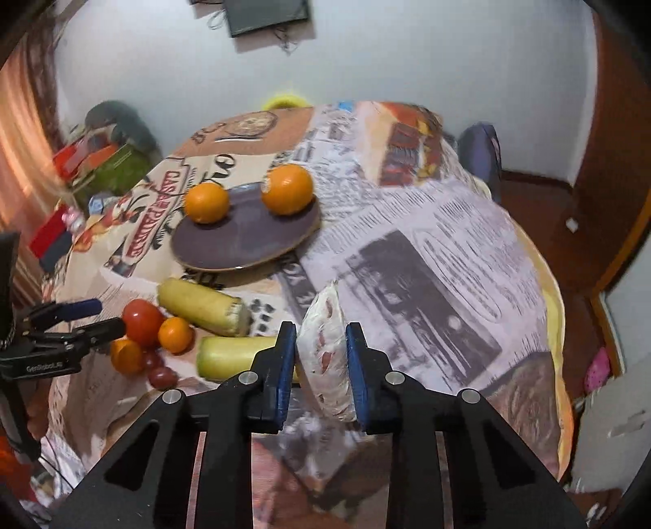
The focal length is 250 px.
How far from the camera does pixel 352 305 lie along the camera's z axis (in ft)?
0.727

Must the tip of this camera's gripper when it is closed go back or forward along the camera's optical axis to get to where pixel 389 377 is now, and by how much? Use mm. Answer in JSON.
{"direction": "back", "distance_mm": 55}

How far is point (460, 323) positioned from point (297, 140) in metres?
0.450

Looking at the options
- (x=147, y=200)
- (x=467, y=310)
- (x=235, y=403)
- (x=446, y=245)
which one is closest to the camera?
(x=235, y=403)

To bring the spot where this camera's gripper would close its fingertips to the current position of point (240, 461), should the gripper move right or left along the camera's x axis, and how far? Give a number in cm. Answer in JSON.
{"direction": "left", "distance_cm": 1.9}

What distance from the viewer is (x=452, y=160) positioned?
0.420m

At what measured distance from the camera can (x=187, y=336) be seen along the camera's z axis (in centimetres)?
20.0

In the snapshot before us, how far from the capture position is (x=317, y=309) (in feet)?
0.406

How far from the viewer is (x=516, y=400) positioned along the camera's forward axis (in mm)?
134

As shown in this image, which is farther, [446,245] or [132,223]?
[132,223]

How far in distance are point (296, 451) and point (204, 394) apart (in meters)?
0.117

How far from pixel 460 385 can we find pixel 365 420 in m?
0.138

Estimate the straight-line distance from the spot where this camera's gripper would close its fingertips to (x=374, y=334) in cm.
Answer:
8.5

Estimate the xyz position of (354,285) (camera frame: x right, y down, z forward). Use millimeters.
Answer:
(34, 15, 234)

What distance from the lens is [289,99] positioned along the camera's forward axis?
3.582ft

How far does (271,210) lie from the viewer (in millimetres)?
305

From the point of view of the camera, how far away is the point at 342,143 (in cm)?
42.7

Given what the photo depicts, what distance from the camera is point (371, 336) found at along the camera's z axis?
19.8cm

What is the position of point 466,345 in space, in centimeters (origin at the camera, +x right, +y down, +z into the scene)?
(12.2, 6.2, 17.5)

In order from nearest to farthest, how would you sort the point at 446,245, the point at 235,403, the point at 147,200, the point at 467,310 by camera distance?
the point at 235,403 → the point at 467,310 → the point at 446,245 → the point at 147,200

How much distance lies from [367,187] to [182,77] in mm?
1428

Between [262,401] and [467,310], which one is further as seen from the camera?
[467,310]

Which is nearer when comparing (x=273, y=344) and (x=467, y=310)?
(x=273, y=344)

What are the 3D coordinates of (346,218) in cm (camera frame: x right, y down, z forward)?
(3.4, -6.1, 29.6)

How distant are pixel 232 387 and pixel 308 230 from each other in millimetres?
212

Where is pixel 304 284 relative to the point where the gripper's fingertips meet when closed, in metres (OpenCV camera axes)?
(-0.015, -0.022, 0.114)

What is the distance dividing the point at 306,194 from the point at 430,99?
125.5 cm
